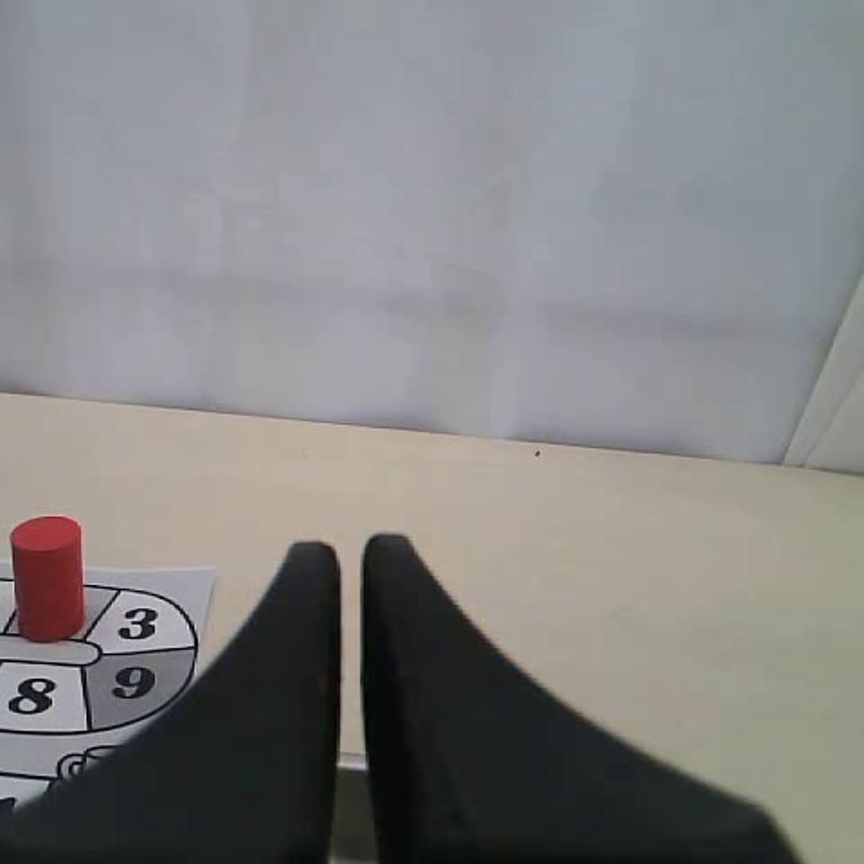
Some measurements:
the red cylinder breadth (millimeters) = 32
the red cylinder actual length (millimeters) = 63
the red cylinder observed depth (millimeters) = 445
